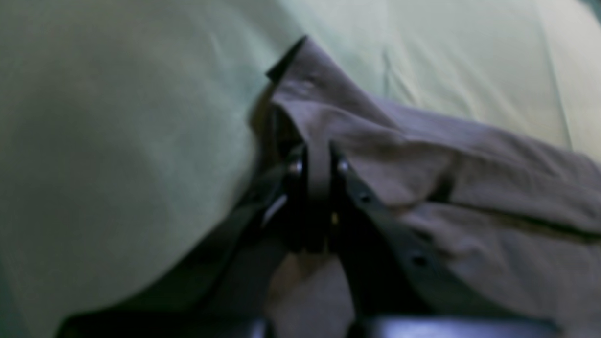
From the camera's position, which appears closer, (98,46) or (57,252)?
(57,252)

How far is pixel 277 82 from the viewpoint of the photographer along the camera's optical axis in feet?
0.630

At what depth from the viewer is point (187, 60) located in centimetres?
18.7

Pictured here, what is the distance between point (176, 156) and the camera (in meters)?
0.166

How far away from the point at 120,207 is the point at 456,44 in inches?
13.18

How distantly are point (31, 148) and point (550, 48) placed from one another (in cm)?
53.7

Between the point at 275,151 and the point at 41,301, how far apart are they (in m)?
0.139

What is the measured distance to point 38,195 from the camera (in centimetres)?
14.1

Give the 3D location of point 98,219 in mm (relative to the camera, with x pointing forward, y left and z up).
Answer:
(145, 108, -27)

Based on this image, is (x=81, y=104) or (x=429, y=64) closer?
(x=81, y=104)

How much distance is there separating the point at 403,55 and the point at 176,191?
22.8cm

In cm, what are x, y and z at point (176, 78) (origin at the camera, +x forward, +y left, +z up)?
(18.1, 8.2, 6.0)

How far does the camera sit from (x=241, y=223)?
0.248 feet

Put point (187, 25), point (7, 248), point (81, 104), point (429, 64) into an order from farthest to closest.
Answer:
point (429, 64) > point (187, 25) > point (81, 104) > point (7, 248)

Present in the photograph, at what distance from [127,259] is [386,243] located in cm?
13.9

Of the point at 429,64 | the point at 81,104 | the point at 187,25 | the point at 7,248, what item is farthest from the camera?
the point at 429,64

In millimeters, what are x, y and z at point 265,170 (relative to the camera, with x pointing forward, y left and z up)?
(177, 23, -1)

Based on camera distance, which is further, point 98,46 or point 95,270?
point 98,46

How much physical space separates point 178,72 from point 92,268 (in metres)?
0.127

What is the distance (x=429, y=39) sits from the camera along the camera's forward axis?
269 millimetres

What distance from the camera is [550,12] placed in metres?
0.372

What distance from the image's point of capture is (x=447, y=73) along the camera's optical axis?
0.853 feet

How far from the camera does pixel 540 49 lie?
0.330 m
